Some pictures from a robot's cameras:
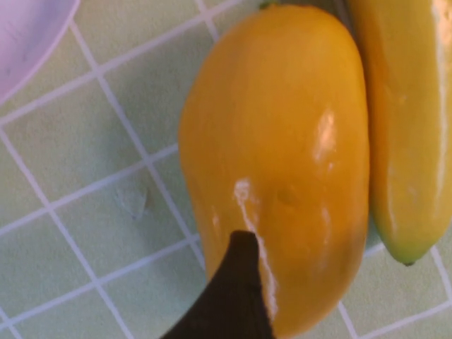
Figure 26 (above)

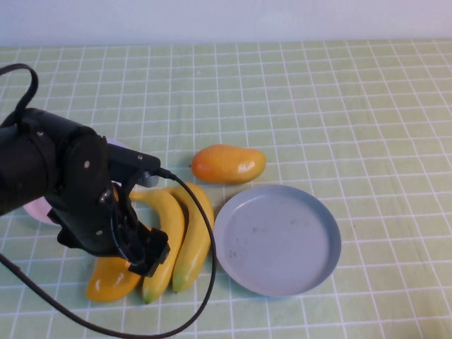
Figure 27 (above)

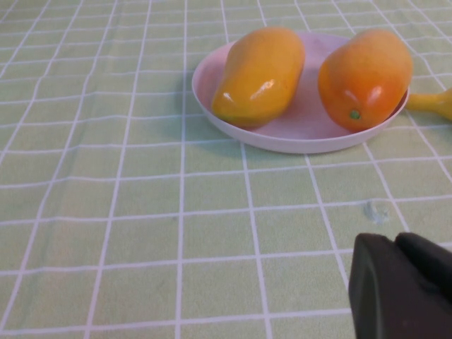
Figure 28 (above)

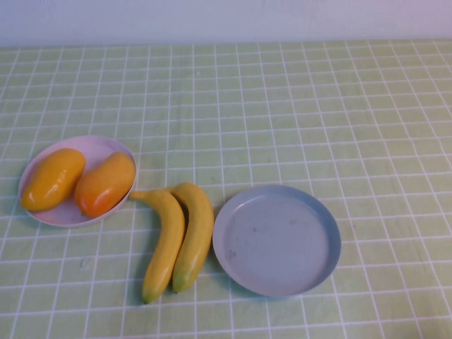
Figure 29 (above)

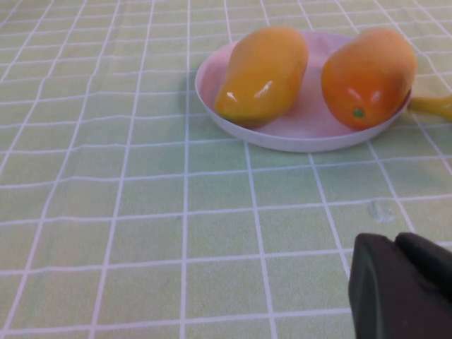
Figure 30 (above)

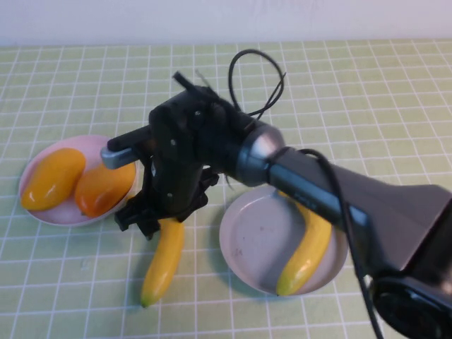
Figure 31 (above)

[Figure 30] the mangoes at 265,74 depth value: 32.9cm
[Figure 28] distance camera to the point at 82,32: 52.7cm
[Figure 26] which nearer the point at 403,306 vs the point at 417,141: the point at 417,141
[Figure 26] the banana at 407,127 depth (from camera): 14.1cm
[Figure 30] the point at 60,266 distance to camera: 26.6cm
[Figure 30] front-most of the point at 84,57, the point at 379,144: the point at 379,144
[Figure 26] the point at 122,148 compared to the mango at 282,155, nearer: the mango at 282,155
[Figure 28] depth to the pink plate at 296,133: 35.4cm
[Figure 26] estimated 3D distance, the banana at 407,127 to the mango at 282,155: 4.7cm
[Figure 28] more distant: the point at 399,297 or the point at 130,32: the point at 130,32
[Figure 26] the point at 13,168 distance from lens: 18.3cm
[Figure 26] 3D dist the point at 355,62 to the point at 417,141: 3.4cm
